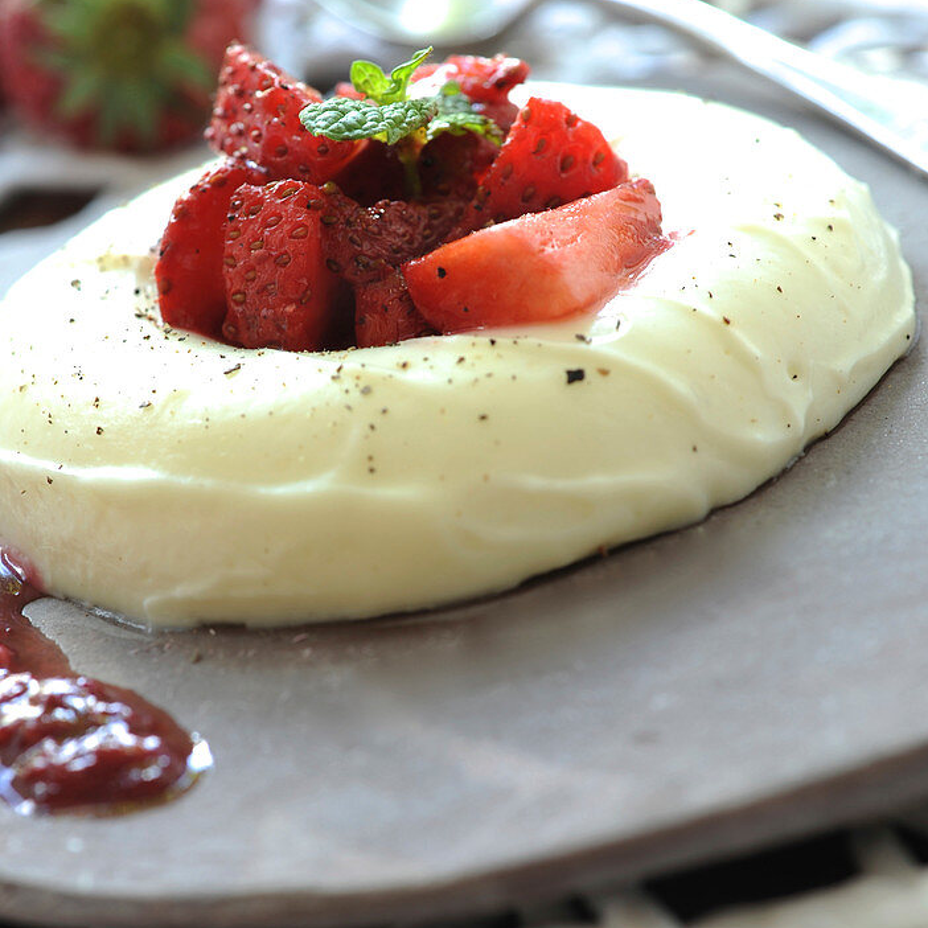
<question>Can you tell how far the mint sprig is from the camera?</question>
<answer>The camera sees the mint sprig at a depth of 25.3 cm.</answer>
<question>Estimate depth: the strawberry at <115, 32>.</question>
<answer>In camera coordinates, the strawberry at <115, 32> has a depth of 37.4 cm.</answer>
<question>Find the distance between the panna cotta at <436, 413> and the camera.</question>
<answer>Seen from the camera, the panna cotta at <436, 413> lies at a depth of 23.4 cm.</answer>
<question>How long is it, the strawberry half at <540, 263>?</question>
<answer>Tip to tip, the strawberry half at <540, 263> measures about 2.5 cm.</answer>
